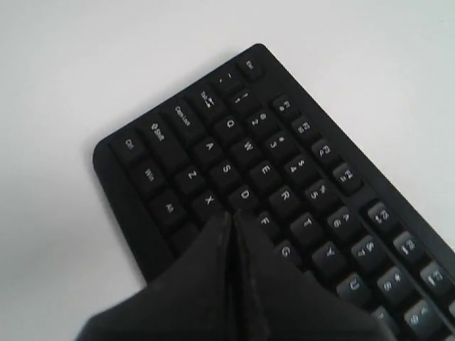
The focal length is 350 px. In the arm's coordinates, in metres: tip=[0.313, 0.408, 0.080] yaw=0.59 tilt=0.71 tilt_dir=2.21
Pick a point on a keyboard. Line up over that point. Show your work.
Keyboard: at (240, 141)
Where the gripper would land: (232, 267)
Error right in the picture ≈ 0.005 m
Error up in the picture ≈ 0.074 m
Picture right, in the arm's axes = (cos(yaw), sin(yaw)) = (cos(0.59), sin(0.59)) = (0.831, 0.556)
Picture up, in the arm's axes = (-sin(yaw), cos(yaw)) = (-0.556, 0.831)
Move = error right × picture right + error up × picture up = 0.005 × (0.831, 0.556) + 0.074 × (-0.556, 0.831) = (-0.037, 0.064) m
Goal = tip + move = (0.313, 0.408) + (-0.037, 0.064) = (0.276, 0.472) m
Length of the move = √((-0.037)² + 0.064²) = 0.074 m
Lined up already (within 0.02 m)? 0.074 ≥ 0.02, so no
